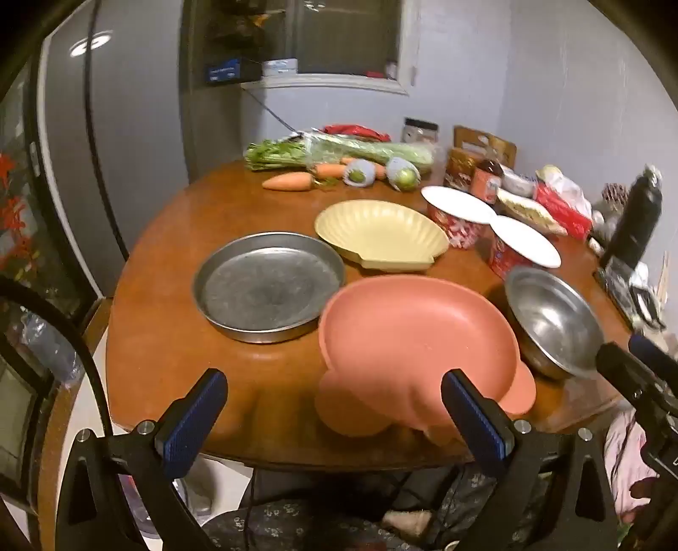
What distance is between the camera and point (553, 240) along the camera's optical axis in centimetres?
40.9

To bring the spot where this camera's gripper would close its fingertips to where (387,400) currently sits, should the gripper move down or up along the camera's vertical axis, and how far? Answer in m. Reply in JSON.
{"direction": "down", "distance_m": 0.032}

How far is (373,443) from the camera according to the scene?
0.143 metres

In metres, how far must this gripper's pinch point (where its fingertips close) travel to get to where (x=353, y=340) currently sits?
0.057

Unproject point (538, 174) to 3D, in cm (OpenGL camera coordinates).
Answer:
(74.2, 44.7, -66.2)

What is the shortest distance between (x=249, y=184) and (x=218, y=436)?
1.442ft

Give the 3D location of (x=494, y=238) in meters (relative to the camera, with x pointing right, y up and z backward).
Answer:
(0.195, 0.071, -0.273)

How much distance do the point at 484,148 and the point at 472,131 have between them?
12.4cm

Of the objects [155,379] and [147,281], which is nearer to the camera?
[155,379]

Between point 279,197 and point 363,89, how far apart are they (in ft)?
3.916

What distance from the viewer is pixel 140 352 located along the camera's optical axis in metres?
0.170

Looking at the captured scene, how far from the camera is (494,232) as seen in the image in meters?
0.263

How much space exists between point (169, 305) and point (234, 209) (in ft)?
0.672

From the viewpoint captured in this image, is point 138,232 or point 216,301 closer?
point 216,301

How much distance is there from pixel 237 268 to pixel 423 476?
1.136 ft

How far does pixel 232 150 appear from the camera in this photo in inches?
44.73

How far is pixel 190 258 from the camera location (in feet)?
0.869

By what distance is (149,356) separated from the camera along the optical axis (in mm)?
169

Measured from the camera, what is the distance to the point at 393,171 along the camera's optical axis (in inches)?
17.03

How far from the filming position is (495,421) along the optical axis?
0.219 ft

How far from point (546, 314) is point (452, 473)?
9.24 inches

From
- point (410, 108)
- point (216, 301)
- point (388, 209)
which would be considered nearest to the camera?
point (216, 301)

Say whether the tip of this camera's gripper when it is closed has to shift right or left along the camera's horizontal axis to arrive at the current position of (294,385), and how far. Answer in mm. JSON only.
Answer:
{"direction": "left", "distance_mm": 29}

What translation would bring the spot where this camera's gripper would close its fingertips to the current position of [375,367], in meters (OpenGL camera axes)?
(0.028, -0.015, -0.046)

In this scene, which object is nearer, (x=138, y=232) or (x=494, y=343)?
(x=494, y=343)

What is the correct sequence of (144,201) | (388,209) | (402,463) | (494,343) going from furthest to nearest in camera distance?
1. (144,201)
2. (388,209)
3. (494,343)
4. (402,463)

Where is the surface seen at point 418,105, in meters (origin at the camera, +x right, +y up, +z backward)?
(0.463, 1.077, -1.127)
